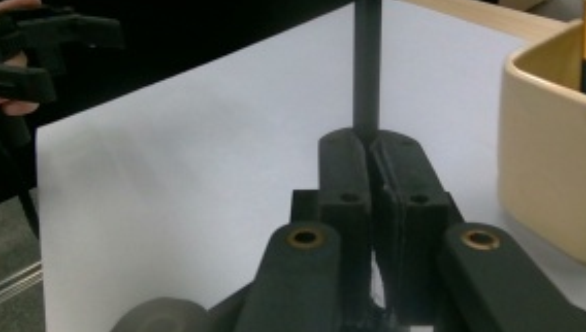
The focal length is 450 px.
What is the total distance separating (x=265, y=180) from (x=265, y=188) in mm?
10

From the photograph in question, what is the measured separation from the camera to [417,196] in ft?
0.253

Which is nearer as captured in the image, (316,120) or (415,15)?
(316,120)

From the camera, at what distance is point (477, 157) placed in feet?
1.107

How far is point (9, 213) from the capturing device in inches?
65.56

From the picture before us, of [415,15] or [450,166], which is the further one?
[415,15]

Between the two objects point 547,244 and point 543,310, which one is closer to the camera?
point 543,310

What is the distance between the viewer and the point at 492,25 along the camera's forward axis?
54.1 centimetres

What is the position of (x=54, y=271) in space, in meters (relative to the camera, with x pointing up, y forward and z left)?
(-0.078, 0.352, 0.177)

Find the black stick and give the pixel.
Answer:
(366, 7)

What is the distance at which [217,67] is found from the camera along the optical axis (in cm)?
57.7

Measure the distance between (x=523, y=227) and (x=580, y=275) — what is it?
4.3cm

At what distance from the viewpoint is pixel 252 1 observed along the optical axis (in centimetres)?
107.6

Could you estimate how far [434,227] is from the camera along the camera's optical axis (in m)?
0.075

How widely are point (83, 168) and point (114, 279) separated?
0.171m

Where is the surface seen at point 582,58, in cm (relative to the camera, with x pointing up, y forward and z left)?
(6.2, 24.3, -16.7)

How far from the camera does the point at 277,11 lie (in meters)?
1.107

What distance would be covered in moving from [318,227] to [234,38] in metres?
1.090
